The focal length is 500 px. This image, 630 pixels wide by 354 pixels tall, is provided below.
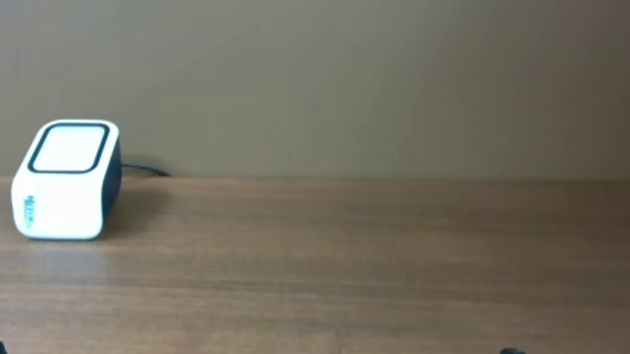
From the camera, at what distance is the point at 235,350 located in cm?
35.1

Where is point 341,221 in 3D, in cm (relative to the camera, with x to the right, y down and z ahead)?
(2.6, 4.8, 54.6)

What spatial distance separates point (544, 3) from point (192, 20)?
398 mm

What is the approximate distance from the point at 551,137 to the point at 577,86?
0.066 meters

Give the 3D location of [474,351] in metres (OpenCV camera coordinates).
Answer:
(0.114, 0.127, 0.375)

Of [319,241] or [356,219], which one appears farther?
[356,219]

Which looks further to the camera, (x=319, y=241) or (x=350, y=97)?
(x=350, y=97)

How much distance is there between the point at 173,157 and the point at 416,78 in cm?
31.1

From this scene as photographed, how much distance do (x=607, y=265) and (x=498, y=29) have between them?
28.0 cm

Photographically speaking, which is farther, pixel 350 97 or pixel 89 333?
pixel 350 97

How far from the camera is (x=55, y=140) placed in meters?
0.497

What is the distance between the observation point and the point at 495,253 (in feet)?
1.660

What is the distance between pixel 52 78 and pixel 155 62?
0.413 feet

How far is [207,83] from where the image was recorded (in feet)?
1.921

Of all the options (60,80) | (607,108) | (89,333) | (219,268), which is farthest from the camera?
(607,108)

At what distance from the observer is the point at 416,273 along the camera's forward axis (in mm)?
463

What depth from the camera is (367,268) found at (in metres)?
0.464

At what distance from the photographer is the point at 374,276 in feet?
1.490

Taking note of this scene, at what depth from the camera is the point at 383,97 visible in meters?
0.620

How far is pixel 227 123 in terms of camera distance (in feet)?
1.994

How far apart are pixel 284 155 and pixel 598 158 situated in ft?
1.331

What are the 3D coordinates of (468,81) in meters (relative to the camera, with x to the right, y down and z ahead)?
(0.181, -0.113, 0.626)

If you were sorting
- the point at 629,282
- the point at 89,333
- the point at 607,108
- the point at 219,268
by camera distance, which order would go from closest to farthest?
1. the point at 89,333
2. the point at 219,268
3. the point at 629,282
4. the point at 607,108
